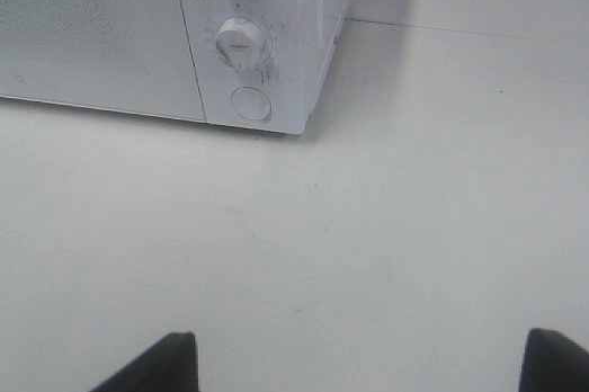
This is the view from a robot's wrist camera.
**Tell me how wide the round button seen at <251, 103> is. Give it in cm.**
About 3.4 cm.

